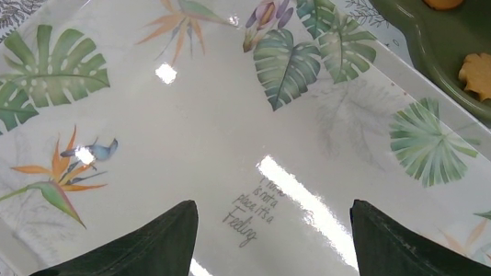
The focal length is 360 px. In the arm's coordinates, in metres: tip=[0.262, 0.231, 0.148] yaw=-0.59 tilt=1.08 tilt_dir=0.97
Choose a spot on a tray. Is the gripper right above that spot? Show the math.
Tray: at (134, 100)
Spot straight below the gripper: (273, 221)
Error right in the image ≈ -0.111 m
Error up in the image ≈ 0.094 m
Image right, in the arm's axes = (cos(yaw), sin(yaw)) = (cos(-0.59), sin(-0.59)) = (0.831, -0.556)
Image up, in the arm's axes = (-sin(yaw), cos(yaw)) = (0.556, 0.831)
Move = error right × image right + error up × image up = -0.111 × (0.831, -0.556) + 0.094 × (0.556, 0.831) = (-0.040, 0.140) m
Target = tip + move = (0.262, 0.231) + (-0.040, 0.140) = (0.222, 0.371) m
Distance to move = √((-0.040)² + 0.140²) = 0.146 m
Lined up (within 0.02 m)? 0.146 ≥ 0.02, so no
